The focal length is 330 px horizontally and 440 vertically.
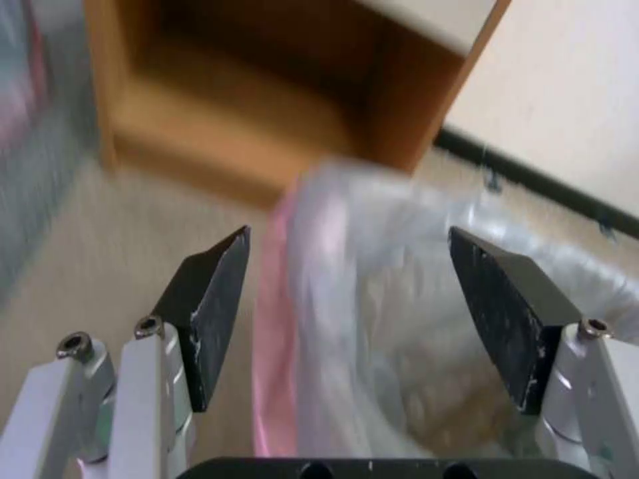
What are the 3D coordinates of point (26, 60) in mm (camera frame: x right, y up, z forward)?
(-395, 180, 432)

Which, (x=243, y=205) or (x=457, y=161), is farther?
(x=457, y=161)

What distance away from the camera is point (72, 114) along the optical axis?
0.468 metres

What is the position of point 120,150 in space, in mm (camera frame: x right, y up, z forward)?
(-255, 86, 413)

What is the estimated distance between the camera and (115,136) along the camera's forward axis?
401 millimetres

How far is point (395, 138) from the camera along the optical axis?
472 mm

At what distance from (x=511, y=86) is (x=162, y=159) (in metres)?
0.711

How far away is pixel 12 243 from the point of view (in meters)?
0.360

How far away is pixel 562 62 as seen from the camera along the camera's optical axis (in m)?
0.673

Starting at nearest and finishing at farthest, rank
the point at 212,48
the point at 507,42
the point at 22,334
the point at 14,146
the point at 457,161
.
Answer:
the point at 22,334 < the point at 14,146 < the point at 212,48 < the point at 507,42 < the point at 457,161

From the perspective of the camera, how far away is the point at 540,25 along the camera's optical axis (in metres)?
0.631

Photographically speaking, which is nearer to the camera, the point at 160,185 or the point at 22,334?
the point at 22,334

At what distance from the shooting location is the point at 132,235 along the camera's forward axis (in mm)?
415

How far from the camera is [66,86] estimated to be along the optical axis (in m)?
0.486

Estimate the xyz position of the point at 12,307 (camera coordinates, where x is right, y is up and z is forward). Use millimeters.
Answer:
(-320, -53, 333)

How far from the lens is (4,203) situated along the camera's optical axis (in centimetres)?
37.7

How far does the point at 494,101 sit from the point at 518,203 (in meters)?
0.229

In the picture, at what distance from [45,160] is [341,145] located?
417mm

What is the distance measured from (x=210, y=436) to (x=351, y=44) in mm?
533

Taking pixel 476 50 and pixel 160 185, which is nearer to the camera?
pixel 476 50

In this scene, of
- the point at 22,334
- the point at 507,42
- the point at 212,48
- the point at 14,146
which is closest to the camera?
the point at 22,334

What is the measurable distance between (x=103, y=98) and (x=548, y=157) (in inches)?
36.84

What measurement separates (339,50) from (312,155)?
0.207m
